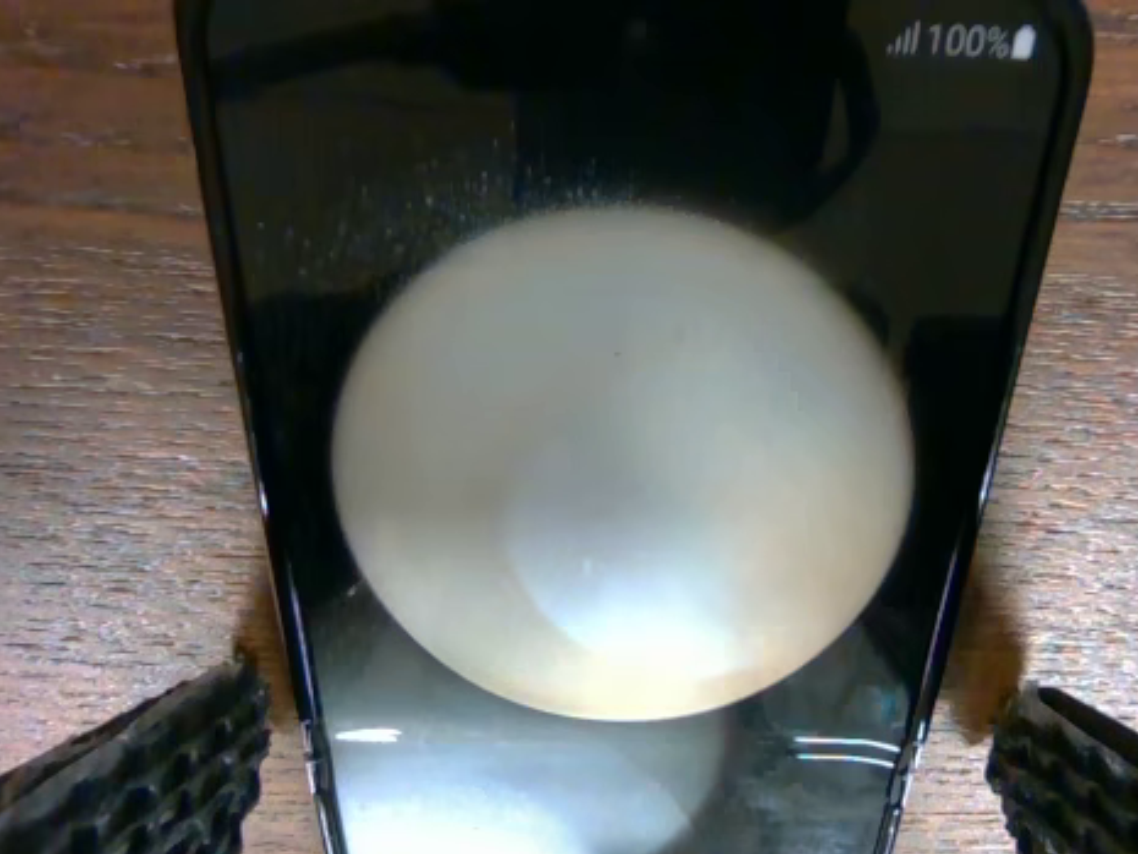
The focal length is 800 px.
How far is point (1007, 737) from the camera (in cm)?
9.8
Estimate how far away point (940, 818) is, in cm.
10.8
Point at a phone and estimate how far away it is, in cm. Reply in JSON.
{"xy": [850, 123], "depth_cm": 6.7}
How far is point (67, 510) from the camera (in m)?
0.089
